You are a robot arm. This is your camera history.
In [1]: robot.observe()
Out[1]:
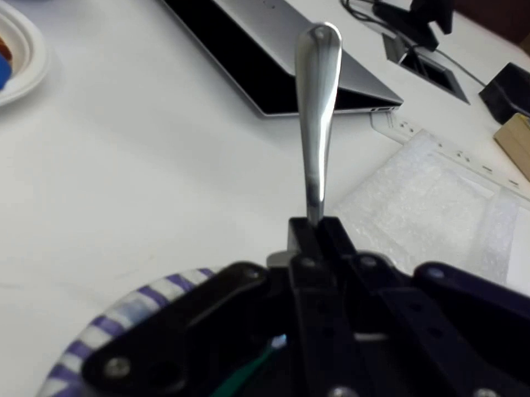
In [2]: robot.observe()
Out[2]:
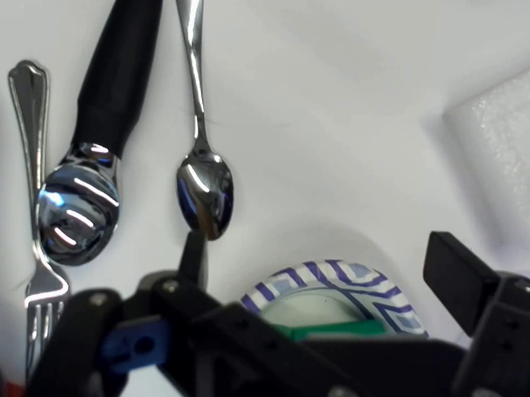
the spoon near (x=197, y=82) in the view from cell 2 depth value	26.6 cm.
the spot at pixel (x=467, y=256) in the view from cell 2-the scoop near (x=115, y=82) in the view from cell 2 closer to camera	The spot at pixel (x=467, y=256) in the view from cell 2.
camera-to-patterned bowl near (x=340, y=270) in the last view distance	25.3 cm.
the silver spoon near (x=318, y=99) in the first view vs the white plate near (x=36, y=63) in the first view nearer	The silver spoon.
